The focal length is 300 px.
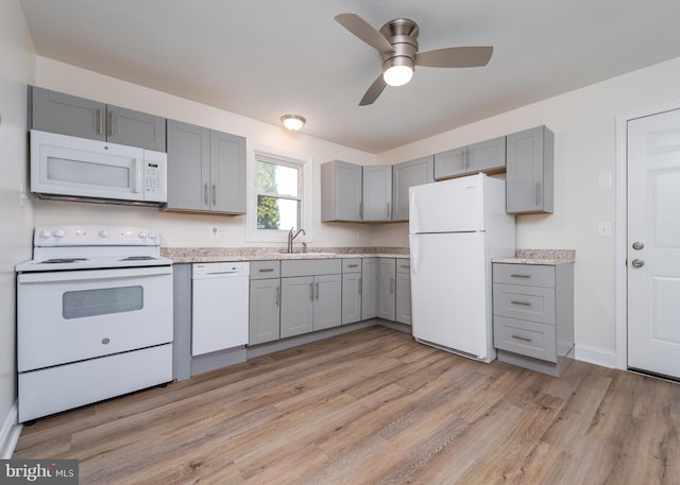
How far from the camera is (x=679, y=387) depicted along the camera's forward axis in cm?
214

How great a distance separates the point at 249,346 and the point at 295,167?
2.26 m

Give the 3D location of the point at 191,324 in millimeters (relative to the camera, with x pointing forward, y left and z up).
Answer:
(2357, 1172, -647)

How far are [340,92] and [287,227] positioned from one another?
1672mm

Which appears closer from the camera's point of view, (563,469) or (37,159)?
(563,469)

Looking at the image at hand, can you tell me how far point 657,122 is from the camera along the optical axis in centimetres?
234

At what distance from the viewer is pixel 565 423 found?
1.72 m

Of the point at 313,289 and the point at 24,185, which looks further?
the point at 313,289

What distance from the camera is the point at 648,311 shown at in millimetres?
2373

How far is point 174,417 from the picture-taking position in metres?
1.79

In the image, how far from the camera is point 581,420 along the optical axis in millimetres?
1751

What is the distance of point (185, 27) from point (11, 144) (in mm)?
1226

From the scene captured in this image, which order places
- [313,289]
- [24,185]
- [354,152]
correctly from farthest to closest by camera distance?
[354,152] → [313,289] → [24,185]

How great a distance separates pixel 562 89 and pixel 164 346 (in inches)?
158

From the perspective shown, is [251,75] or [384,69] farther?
[251,75]

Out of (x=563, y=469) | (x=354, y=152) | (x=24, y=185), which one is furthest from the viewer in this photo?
(x=354, y=152)

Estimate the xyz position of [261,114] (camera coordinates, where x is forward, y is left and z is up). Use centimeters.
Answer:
(326, 85, 141)

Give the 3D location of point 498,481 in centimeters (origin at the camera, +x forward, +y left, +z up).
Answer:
(131, -70, -105)

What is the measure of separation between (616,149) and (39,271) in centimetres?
426

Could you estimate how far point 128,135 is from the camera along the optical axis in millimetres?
2355

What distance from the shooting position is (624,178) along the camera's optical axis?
8.14 feet

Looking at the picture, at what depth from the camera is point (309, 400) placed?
1.99m

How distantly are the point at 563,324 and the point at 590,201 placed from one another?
112cm
